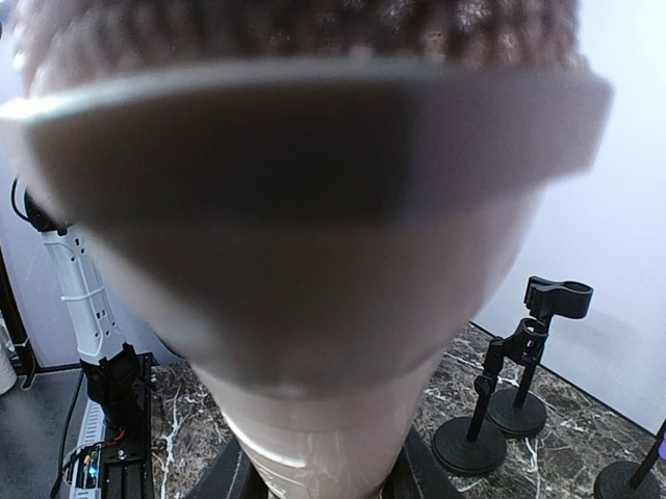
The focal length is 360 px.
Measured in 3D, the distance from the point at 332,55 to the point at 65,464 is 62.4 cm.
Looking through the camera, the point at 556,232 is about 56.9 cm away.
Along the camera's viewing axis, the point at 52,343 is 60.3 cm out.
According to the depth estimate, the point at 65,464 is 37.3 cm from the camera.
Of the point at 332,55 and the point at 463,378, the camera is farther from the point at 463,378.
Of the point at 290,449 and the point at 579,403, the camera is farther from the point at 579,403.
